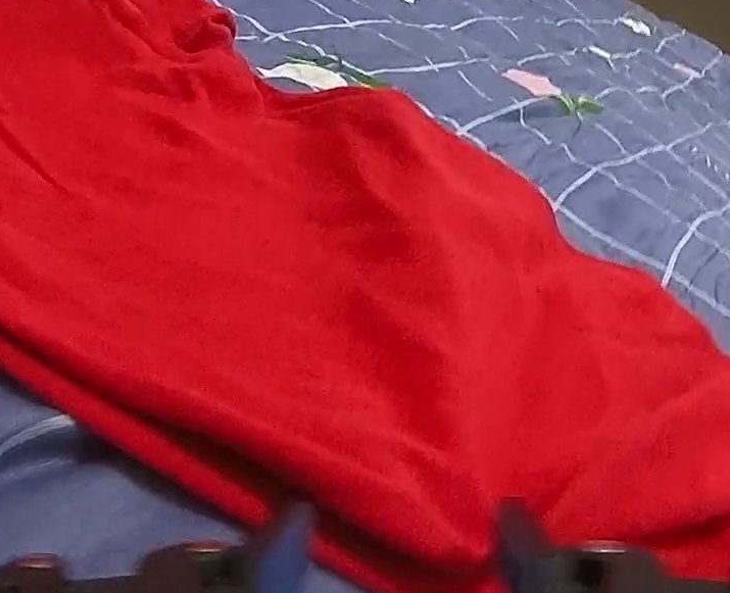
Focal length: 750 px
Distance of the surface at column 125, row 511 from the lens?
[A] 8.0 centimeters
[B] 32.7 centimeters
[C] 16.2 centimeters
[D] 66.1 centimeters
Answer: C
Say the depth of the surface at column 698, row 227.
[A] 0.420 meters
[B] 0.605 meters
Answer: A
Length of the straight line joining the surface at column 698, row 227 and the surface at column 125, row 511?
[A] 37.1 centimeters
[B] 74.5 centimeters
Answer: A
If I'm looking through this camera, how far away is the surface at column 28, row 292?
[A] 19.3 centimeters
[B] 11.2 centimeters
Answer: A
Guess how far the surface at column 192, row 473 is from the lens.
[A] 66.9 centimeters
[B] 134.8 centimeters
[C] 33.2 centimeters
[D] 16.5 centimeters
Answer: D
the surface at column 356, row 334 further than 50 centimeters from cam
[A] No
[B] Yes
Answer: A
